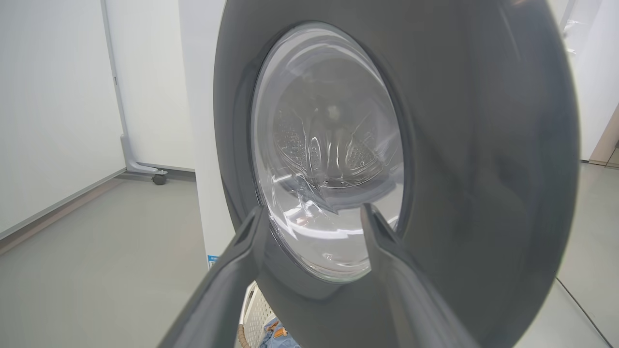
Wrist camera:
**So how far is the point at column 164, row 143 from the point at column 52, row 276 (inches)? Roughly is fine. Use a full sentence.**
From the point at column 164, row 143 to the point at column 52, row 276 it is 27 in.

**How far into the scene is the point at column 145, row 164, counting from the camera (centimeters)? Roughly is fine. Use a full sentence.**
Measured from the camera, the point at column 145, row 164 is 119 cm away.

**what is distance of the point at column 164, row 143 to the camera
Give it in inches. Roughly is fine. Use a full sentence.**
The camera is separated from the point at column 164, row 143 by 45 in.

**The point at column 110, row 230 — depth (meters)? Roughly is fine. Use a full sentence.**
From where the picture was taken, the point at column 110, row 230 is about 0.84 m away.

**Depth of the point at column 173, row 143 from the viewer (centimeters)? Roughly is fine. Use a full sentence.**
From where the picture was taken, the point at column 173, row 143 is about 113 cm away.

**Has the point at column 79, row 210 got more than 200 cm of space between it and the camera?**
No

